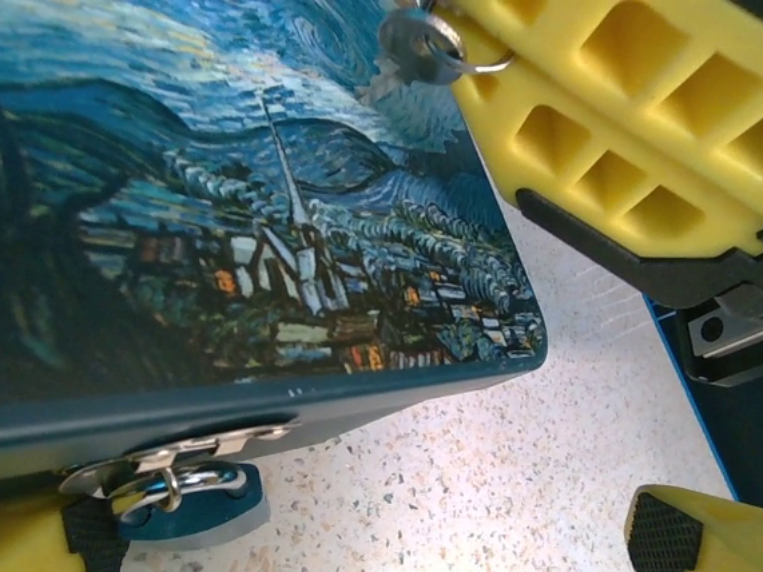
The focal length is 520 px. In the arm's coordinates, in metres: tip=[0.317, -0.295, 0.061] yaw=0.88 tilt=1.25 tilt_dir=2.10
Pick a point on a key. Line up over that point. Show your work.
Key: pixel (413, 38)
Going straight down, the gripper lands at: (218, 552)
Error right in the picture ≈ -0.037 m, ignoring height (the point only appears right of the landing spot because of the viewpoint)
Error up in the picture ≈ 0.054 m
Picture right, in the arm's axes = (cos(yaw), sin(yaw)) = (cos(0.88), sin(0.88)) = (0.637, 0.771)
Picture up, in the arm's axes = (-sin(yaw), cos(yaw)) = (-0.771, 0.637)
Move = error right * picture right + error up * picture up = -0.037 * (0.637, 0.771) + 0.054 * (-0.771, 0.637) = (-0.065, 0.006) m
Goal = tip + move = (0.317, -0.295) + (-0.065, 0.006) = (0.252, -0.289) m
Length of the move = sqrt((-0.065)^2 + 0.006^2) = 0.065 m
Already lined up (within 0.02 m)? 0.065 >= 0.02, so no
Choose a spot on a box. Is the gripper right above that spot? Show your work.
Box: pixel (274, 241)
Going straight down, the gripper lands at: (218, 552)
Error right in the picture ≈ -0.044 m, ignoring height (the point only appears right of the landing spot because of the viewpoint)
Error up in the picture ≈ 0.020 m
Picture right, in the arm's axes = (cos(yaw), sin(yaw)) = (cos(0.88), sin(0.88)) = (0.637, 0.771)
Picture up, in the arm's axes = (-sin(yaw), cos(yaw)) = (-0.771, 0.637)
Move = error right * picture right + error up * picture up = -0.044 * (0.637, 0.771) + 0.020 * (-0.771, 0.637) = (-0.043, -0.021) m
Goal = tip + move = (0.317, -0.295) + (-0.043, -0.021) = (0.274, -0.316) m
Length of the move = sqrt((-0.043)^2 + (-0.021)^2) = 0.048 m
Lined up (within 0.02 m)? 0.048 >= 0.02, so no
